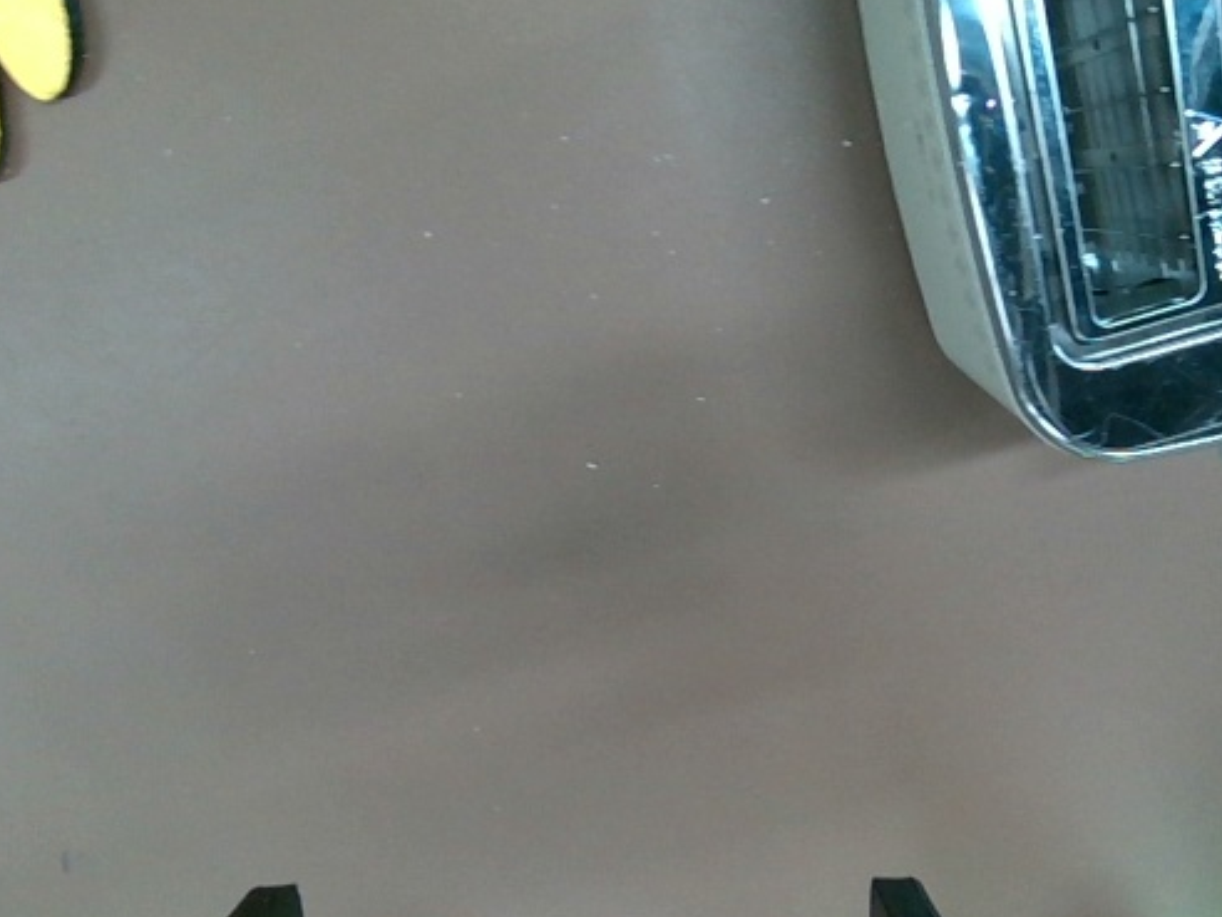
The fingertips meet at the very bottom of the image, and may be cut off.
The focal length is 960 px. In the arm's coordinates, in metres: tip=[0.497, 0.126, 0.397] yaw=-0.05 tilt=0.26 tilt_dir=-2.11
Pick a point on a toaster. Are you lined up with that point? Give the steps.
Toaster: at (1161, 160)
Spot straight below the gripper: (711, 420)
Offset right in the picture ≈ 0.161 m
Offset up in the picture ≈ 0.125 m
Picture right, in the arm's axes = (cos(yaw), sin(yaw)) = (cos(-0.05), sin(-0.05)) = (0.999, -0.050)
Picture up, in the arm's axes = (-sin(yaw), cos(yaw)) = (0.050, 0.999)
Move = offset right × picture right + offset up × picture up = 0.161 × (0.999, -0.050) + 0.125 × (0.050, 0.999) = (0.167, 0.117) m
Target = tip + move = (0.497, 0.126) + (0.167, 0.117) = (0.664, 0.243) m
Distance to move = √(0.167² + 0.117²) = 0.204 m
Lined up (within 0.02 m)? 0.204 ≥ 0.02, so no
